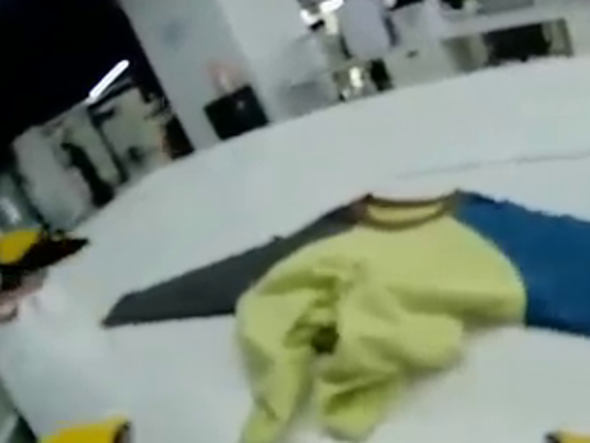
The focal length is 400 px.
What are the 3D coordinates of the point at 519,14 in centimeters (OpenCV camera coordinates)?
(143.2, -141.3, 204.8)

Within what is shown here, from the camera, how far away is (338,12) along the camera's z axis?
233.6 cm

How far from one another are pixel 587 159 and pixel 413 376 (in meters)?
0.361

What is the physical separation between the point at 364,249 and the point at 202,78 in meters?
2.964

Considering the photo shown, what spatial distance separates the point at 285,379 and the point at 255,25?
3.060 m

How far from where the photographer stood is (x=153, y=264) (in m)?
0.721

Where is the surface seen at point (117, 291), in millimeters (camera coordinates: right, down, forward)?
(-341, 127, 695)

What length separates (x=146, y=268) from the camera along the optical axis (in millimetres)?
721

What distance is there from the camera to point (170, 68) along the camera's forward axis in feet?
10.213

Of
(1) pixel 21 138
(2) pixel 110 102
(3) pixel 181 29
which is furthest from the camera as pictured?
(2) pixel 110 102

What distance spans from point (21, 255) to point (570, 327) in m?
0.469

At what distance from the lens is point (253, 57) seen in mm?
2799

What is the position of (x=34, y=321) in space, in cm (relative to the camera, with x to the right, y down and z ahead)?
(-65.0, 23.0, 80.4)

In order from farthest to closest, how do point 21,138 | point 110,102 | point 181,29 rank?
1. point 110,102
2. point 21,138
3. point 181,29

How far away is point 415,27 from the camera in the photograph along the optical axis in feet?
7.278

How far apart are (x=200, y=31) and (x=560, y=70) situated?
270.9cm

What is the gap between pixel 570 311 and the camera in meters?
0.232

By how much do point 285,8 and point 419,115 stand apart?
2.844 meters

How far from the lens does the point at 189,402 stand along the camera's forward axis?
1.139 ft

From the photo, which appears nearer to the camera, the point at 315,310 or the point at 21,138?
the point at 315,310

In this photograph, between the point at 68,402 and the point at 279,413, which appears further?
the point at 68,402

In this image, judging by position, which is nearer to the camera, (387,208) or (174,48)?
(387,208)

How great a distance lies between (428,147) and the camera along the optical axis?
625 mm
